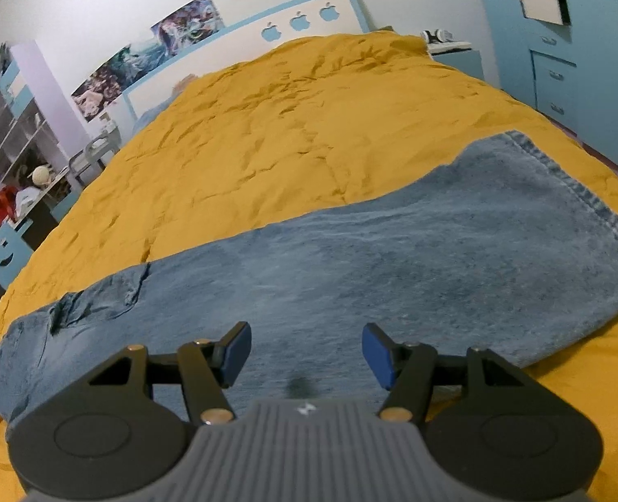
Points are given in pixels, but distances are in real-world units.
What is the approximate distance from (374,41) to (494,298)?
1092mm

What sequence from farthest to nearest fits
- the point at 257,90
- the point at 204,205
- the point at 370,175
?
the point at 257,90, the point at 204,205, the point at 370,175

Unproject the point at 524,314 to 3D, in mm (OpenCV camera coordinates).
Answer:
(136, 39, 156)

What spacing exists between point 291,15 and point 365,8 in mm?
408

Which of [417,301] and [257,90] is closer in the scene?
[417,301]

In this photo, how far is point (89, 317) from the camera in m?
0.34

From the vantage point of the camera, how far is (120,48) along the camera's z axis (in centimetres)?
139.1

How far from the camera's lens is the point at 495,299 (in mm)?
170

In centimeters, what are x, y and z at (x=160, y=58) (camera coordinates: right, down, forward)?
(-92.6, -120.3, 146.6)

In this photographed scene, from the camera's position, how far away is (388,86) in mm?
609

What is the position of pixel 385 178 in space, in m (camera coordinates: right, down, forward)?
(0.087, -0.083, 0.337)

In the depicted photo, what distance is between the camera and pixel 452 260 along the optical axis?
20.0cm

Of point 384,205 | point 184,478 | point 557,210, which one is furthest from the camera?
point 384,205

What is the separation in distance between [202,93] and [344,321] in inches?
52.85

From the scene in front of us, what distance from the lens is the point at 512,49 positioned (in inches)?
44.07

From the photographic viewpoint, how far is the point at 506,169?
227 mm

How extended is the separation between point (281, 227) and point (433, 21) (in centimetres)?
175.5

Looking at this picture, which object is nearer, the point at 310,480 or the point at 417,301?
the point at 310,480

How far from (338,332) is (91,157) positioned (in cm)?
203.0

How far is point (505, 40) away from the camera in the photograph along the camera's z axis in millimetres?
1130

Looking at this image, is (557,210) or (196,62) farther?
(196,62)

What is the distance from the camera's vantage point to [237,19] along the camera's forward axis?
132.7cm

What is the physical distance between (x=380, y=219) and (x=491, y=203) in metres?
0.10
